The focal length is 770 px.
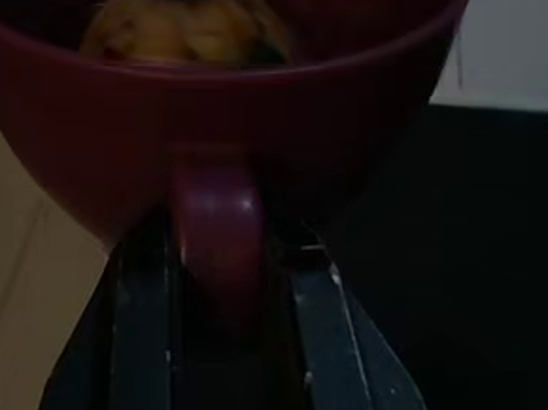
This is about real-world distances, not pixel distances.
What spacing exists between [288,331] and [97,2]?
11.3 cm

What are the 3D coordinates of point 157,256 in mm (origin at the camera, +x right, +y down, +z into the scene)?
(-13, 6, 87)

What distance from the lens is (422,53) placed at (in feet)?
0.350

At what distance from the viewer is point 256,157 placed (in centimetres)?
10.3

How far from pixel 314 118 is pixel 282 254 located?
0.021 metres

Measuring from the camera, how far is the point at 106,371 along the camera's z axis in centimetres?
7.5

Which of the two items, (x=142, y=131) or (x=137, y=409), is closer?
(x=137, y=409)

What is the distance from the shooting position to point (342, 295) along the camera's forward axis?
0.270ft

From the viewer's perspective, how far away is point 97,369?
76 mm

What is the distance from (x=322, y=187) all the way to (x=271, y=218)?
0.022 m

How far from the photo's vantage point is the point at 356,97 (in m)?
0.102

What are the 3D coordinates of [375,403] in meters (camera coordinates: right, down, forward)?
(0.009, 0.018, 0.074)

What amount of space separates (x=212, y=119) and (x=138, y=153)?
0.042ft

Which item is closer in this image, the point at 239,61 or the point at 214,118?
the point at 214,118

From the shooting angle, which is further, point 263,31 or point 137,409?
point 263,31

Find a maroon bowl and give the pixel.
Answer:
(212, 63)

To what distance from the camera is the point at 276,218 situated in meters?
0.095

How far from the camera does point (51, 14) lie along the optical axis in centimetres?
16.1
